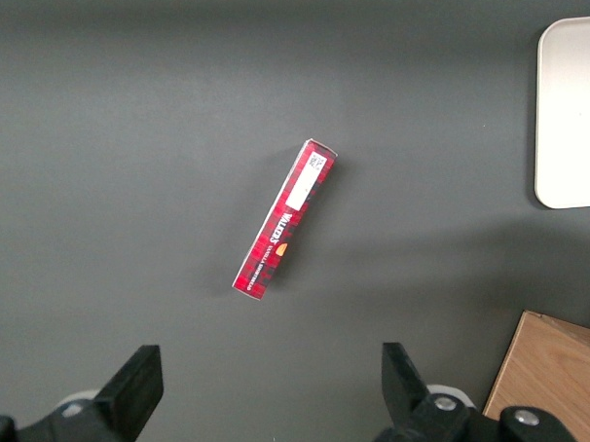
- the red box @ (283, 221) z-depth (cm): 47.6
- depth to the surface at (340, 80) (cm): 52.9
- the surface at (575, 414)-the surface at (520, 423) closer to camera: surface at (520, 423)
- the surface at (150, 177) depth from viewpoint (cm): 54.5
